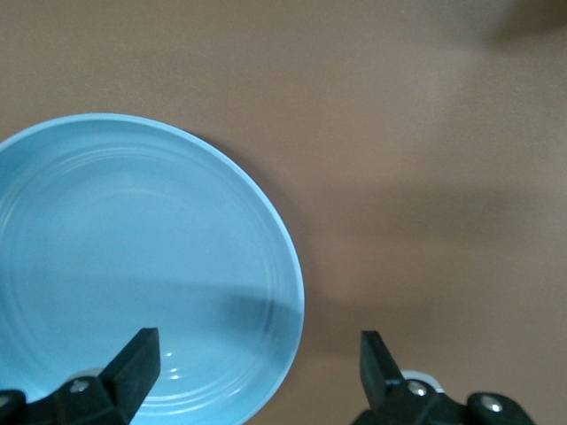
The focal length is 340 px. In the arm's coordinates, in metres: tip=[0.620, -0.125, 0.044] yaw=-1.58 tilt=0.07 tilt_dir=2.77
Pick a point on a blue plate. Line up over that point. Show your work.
Blue plate: at (135, 227)
Going straight down, the gripper lands at: (268, 304)
Offset right in the picture ≈ -0.076 m
Offset up in the picture ≈ 0.045 m
Picture right, in the arm's axes = (cos(yaw), sin(yaw)) = (cos(-1.58), sin(-1.58)) = (-0.009, -1.000)
Picture up, in the arm's axes = (-sin(yaw), cos(yaw)) = (1.000, -0.009)
Move = offset right · picture right + offset up · picture up = -0.076 · (-0.009, -1.000) + 0.045 · (1.000, -0.009) = (0.046, 0.076) m
Target = tip + move = (0.620, -0.125) + (0.046, 0.076) = (0.666, -0.049) m
Length of the move = √(0.046² + 0.076²) = 0.089 m
Already lined up (within 0.02 m)? 0.089 ≥ 0.02, so no
